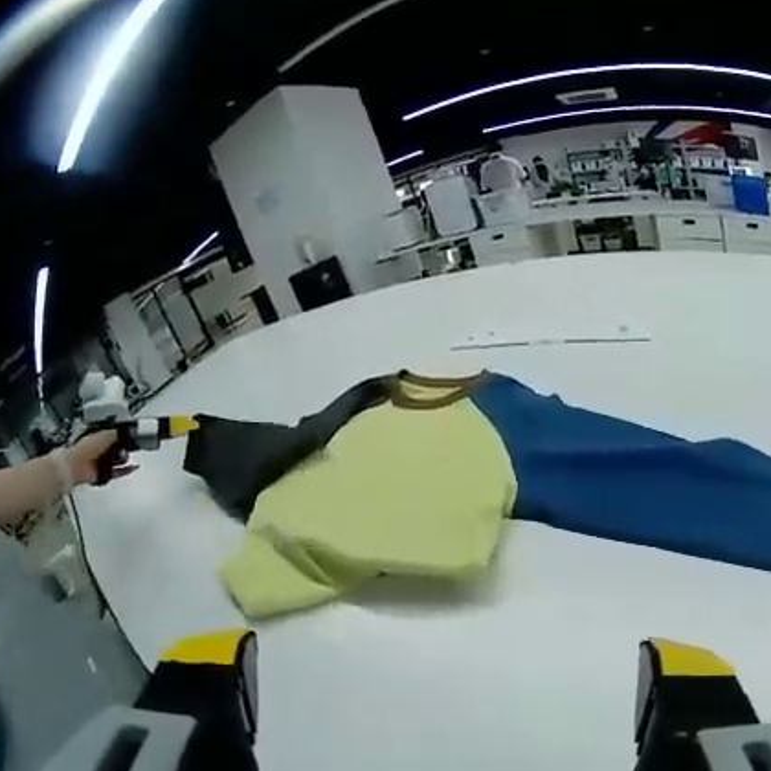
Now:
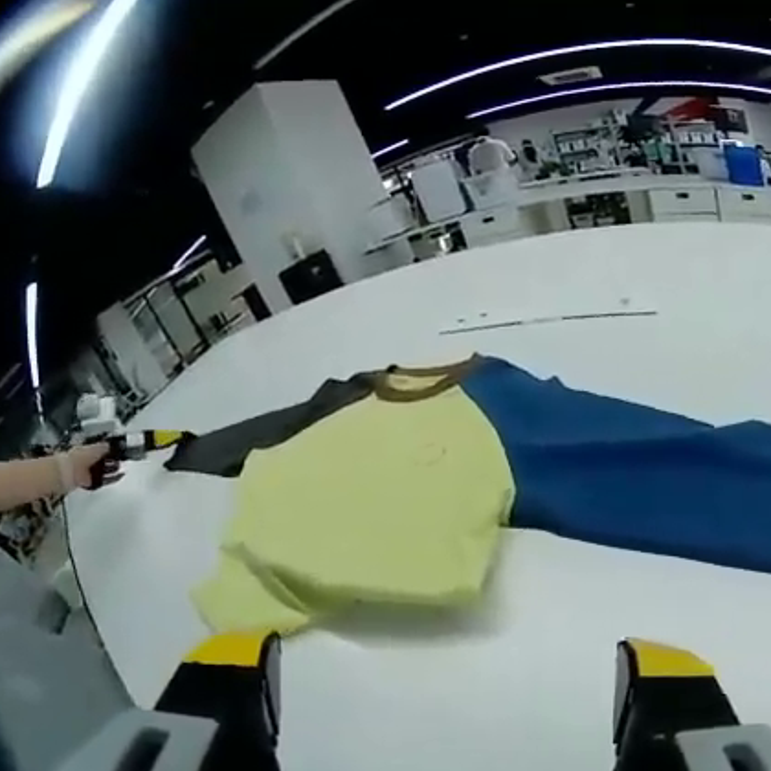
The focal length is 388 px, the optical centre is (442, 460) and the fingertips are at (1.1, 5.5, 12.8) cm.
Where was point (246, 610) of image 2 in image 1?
[274, 585]
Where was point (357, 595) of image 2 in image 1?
[382, 568]
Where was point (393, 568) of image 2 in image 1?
[414, 546]
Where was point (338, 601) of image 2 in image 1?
[363, 574]
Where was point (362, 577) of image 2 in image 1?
[388, 552]
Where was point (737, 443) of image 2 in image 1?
[711, 456]
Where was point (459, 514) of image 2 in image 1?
[468, 504]
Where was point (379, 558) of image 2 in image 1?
[399, 539]
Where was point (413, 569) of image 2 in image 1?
[431, 547]
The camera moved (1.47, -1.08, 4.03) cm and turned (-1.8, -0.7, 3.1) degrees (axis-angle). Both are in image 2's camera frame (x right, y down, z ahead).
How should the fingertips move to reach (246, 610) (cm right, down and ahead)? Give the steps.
Same point in image 1: (274, 585)
Lens distortion: too large to triangulate
Estimated depth ~ 22.8 cm
Right of the camera ~ -13.5 cm
Down from the camera ~ 10.3 cm
From the fingertips = (right, down, depth) - fingertips = (-13.5, 10.3, 22.8) - (1.1, 5.5, 12.8) = (-14.6, 4.8, 10.0) cm
Between the fingers? no
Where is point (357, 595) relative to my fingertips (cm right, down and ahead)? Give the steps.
Same point in image 1: (382, 568)
Lens distortion: too large to triangulate
Estimated depth ~ 19.7 cm
Right of the camera ~ -4.6 cm
Down from the camera ~ 7.3 cm
From the fingertips = (right, down, depth) - fingertips = (-4.6, 7.3, 19.7) - (1.1, 5.5, 12.8) = (-5.7, 1.8, 6.9) cm
Between the fingers? no
